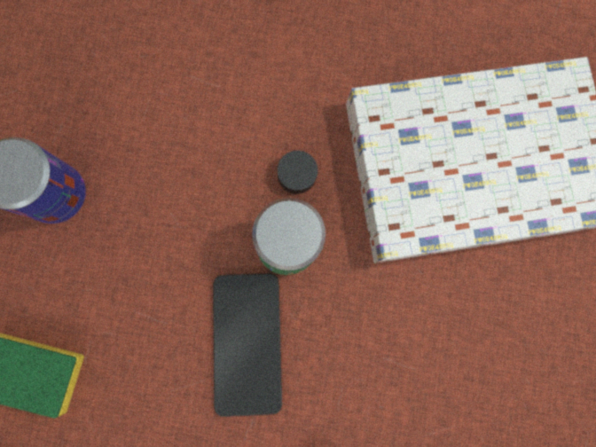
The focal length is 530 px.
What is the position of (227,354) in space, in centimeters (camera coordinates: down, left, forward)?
(15.1, 8.1, 61.1)

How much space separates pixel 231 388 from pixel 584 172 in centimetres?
48.1

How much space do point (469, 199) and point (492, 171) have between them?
0.043 metres

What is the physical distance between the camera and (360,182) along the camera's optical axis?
2.127ft

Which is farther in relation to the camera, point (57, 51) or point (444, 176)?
point (57, 51)

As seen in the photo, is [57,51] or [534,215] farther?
[57,51]

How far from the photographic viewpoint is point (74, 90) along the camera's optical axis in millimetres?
657

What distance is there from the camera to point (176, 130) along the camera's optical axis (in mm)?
654

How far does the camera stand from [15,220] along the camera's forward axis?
0.631m

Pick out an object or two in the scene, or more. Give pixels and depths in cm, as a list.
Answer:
- cylinder [297,172]: 62.7 cm
- sponge [24,375]: 58.0 cm
- can [288,235]: 53.1 cm
- box [482,159]: 60.9 cm

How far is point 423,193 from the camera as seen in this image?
1.970ft

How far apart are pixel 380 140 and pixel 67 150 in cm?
37.7

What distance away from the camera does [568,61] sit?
0.630 metres

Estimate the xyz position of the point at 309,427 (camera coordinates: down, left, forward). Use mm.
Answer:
(237, -13, 611)

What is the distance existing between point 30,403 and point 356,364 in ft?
1.190

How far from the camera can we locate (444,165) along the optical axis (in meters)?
0.606

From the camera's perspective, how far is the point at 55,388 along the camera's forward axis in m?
0.580
